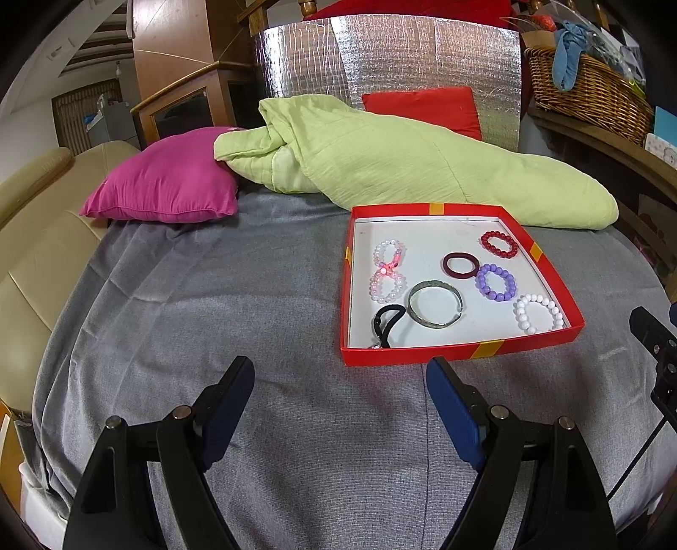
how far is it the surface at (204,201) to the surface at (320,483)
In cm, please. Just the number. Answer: 48.9
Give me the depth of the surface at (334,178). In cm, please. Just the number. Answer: 40.2
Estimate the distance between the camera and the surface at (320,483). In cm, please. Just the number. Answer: 15.8
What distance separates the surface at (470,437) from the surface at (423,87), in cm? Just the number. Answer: 105.5
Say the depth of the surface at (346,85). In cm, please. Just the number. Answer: 74.2
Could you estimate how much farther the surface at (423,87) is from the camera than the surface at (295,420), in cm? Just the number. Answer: 50.2
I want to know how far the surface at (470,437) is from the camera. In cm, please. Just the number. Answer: 6.3
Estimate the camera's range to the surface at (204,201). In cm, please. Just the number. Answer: 43.4
